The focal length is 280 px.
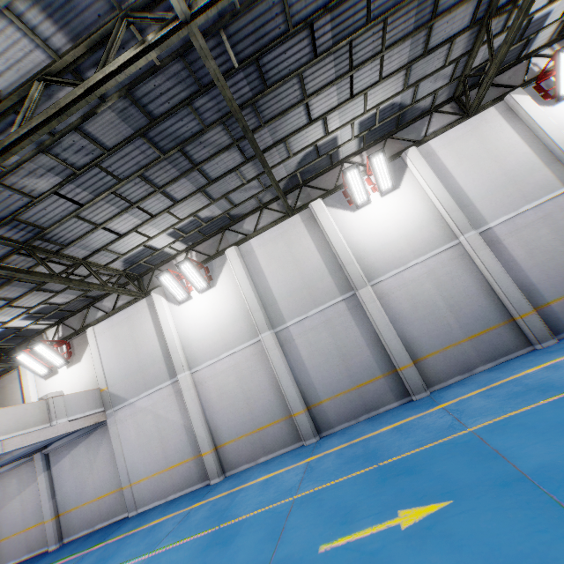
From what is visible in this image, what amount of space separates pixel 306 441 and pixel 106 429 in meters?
8.92

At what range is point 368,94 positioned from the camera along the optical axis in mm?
9039

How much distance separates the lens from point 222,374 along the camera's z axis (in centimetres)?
1119

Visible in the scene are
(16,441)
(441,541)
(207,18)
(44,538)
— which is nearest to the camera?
(441,541)

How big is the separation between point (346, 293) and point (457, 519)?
7.41 m

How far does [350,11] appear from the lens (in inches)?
256

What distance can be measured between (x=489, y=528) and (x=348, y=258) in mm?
8152

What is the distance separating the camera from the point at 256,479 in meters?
8.63

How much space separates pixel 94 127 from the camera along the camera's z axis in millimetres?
6461

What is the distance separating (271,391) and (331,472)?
4.21 meters

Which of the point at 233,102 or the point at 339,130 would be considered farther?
the point at 339,130

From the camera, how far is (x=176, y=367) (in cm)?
1150

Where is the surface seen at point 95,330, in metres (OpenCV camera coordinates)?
(-8.70, 2.24, 13.16)

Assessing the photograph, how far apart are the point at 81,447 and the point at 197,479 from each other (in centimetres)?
593

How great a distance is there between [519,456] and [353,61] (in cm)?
949

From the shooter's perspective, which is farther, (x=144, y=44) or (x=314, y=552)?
(x=144, y=44)

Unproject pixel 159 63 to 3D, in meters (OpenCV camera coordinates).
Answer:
(-2.53, -4.49, 5.80)

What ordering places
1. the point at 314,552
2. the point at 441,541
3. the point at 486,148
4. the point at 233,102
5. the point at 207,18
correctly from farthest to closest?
the point at 486,148, the point at 233,102, the point at 207,18, the point at 314,552, the point at 441,541

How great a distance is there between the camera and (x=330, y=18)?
6.45m

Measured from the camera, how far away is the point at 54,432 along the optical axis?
1006cm

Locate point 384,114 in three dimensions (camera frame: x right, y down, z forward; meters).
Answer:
(3.71, -6.06, 10.19)

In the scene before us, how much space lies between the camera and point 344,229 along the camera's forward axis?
11016 millimetres

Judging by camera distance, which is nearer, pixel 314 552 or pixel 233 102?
pixel 314 552
